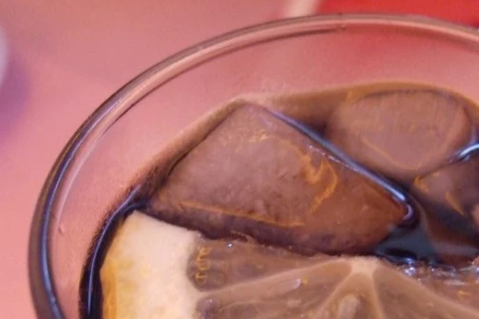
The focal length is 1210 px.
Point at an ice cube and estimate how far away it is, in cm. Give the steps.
Location: (274, 189)
Opposite edges: (173, 168), (405, 214)
Apparent size = sqrt((405 - 173)^2 + (214 - 168)^2) = 237 px
Actual size: about 3.4 cm
Distance = focal length * actual size / apparent size = 1210 * 3.4 / 237 = 17.4 cm
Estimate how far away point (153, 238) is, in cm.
16.2
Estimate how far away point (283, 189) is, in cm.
17.4
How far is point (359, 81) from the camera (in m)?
0.201
